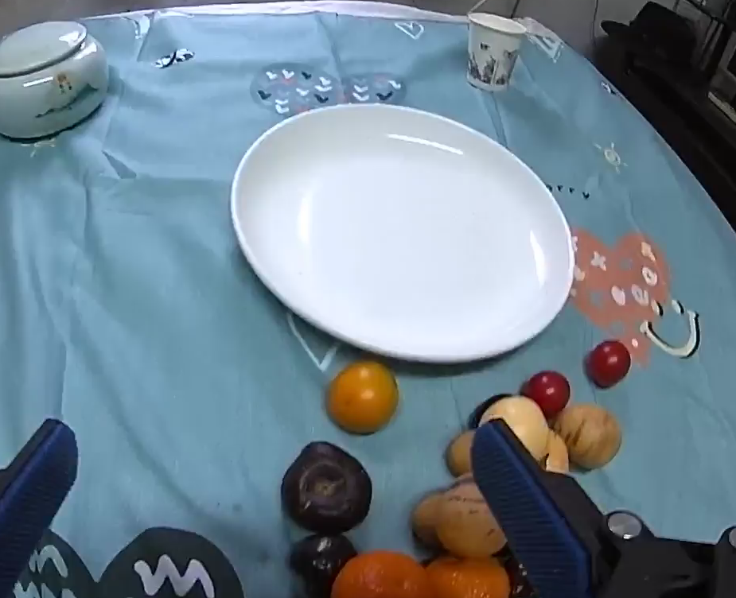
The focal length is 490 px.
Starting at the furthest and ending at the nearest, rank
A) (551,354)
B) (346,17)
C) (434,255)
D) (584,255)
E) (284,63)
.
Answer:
(346,17), (284,63), (584,255), (434,255), (551,354)

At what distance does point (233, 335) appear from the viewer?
29.1 cm

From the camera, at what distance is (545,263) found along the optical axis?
1.167ft

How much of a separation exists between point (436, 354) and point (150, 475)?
0.550ft

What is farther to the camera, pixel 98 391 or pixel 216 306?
pixel 216 306

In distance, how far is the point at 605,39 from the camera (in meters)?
1.233

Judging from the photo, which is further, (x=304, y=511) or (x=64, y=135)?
(x=64, y=135)

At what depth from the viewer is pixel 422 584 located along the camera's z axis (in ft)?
0.612

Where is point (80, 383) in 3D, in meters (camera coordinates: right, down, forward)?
(-0.164, 0.051, 0.246)

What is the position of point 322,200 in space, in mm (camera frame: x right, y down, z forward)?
(-34, -75, 368)

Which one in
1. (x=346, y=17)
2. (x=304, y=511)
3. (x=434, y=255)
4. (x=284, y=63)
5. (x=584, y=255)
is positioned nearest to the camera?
(x=304, y=511)

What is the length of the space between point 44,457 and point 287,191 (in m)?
0.303

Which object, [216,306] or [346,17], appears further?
[346,17]

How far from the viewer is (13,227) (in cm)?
29.8

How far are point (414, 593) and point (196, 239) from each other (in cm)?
26.5

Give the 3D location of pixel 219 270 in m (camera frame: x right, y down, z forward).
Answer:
(-0.099, -0.019, 0.316)

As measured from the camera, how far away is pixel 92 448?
0.225m

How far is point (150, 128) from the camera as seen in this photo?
396 mm

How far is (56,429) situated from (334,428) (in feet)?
0.628

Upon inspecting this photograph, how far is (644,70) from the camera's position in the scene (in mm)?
1084

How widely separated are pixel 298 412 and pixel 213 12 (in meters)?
0.571

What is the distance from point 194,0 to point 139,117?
76.4 cm

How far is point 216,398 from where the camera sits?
26.4 centimetres
